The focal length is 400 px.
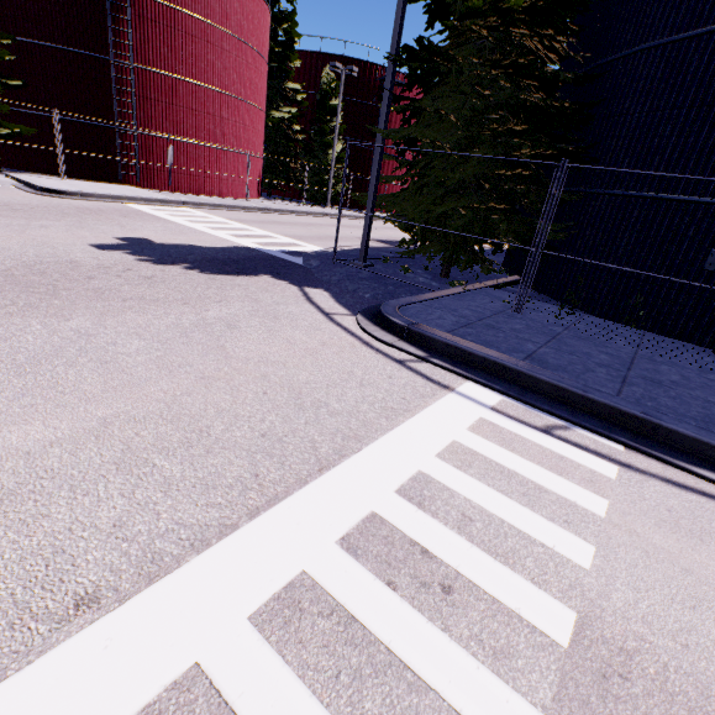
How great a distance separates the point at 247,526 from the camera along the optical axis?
2.70 m

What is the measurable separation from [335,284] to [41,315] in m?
5.54

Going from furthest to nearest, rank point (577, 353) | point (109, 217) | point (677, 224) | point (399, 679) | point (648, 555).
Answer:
point (109, 217), point (677, 224), point (577, 353), point (648, 555), point (399, 679)

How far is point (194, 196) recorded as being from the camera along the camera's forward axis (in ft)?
77.8

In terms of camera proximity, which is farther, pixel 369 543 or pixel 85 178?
pixel 85 178

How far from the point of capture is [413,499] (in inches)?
124

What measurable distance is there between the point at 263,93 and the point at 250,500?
3297cm

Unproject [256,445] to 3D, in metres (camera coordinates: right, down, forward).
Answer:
(-0.88, 0.76, 3.50)

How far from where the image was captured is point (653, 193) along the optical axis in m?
8.66

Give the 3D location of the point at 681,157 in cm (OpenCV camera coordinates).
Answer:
(689, -426, 818)

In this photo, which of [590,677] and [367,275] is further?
[367,275]

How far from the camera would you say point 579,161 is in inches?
366

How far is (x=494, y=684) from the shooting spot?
6.64 feet

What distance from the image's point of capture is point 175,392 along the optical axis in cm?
409

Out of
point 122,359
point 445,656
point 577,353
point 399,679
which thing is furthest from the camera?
point 577,353

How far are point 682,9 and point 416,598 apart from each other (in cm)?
1234

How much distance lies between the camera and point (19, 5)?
18.9 meters

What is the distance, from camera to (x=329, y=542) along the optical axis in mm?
2671

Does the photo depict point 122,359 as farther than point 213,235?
No

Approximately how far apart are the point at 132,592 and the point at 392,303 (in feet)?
19.9

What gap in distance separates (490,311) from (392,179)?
6.25 m

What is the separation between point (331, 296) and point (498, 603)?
21.9 ft

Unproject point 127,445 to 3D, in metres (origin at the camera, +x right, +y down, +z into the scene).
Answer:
(-1.86, 0.71, 3.26)
